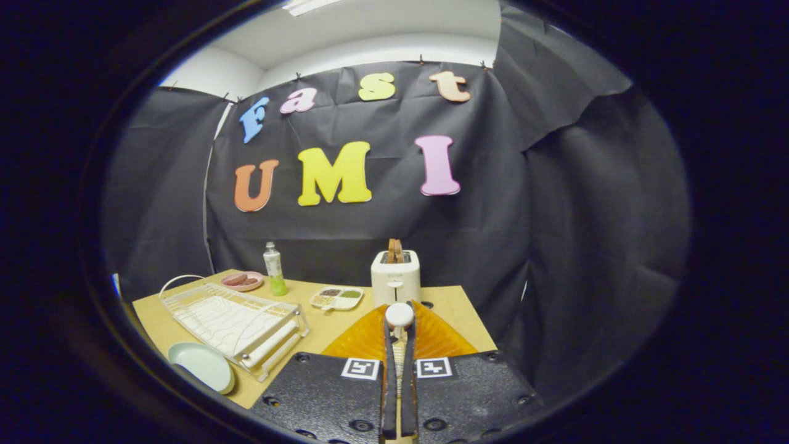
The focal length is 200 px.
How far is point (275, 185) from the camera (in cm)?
79.8
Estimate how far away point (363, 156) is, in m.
0.79
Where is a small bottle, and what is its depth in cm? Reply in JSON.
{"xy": [272, 254], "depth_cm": 56.9}
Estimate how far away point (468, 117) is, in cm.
71.5
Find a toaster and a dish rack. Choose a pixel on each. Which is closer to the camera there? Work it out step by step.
Toaster: pixel (392, 276), depth ≈ 44.8 cm
Dish rack: pixel (250, 315), depth ≈ 37.1 cm
Compare the depths: 37.1 < 44.8
Closer to the camera: dish rack
